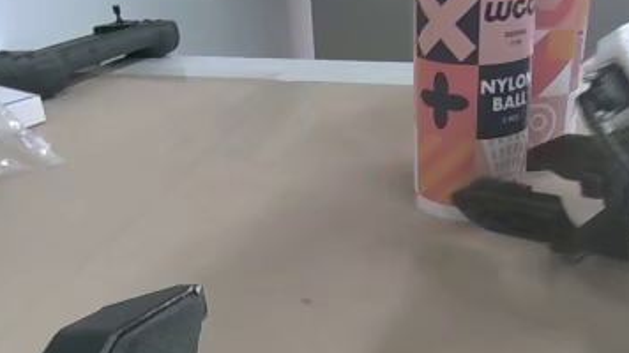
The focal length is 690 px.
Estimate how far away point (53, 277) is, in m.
0.375
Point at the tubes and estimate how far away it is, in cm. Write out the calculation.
Position in the image: (477, 55)
Opposite edges: (414, 78), (530, 78)
Size in the image = 530 - 414 = 116 px
True size: about 7.0 cm
Distance = focal length * true size / size in the image = 690 * 7.0 / 116 = 41.6 cm
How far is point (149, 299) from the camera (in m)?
0.089
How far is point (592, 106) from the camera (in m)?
0.332
